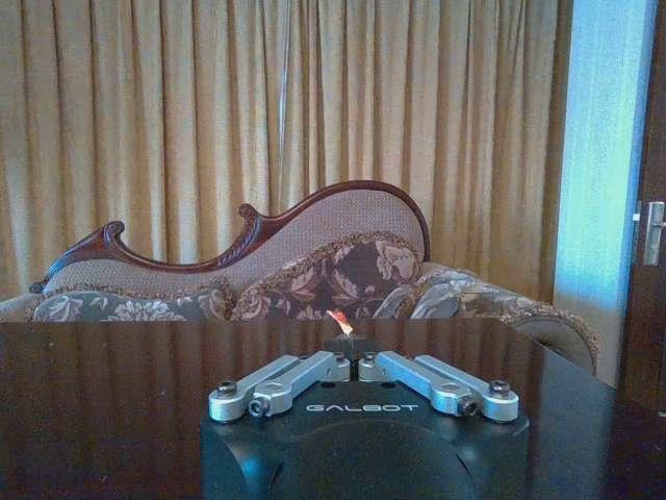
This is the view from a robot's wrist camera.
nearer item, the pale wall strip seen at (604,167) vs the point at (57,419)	The point at (57,419)
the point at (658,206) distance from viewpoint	5 feet
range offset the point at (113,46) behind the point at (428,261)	1 foot
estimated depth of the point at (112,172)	7 feet
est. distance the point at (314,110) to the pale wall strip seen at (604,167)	5 feet
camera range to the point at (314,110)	7 feet
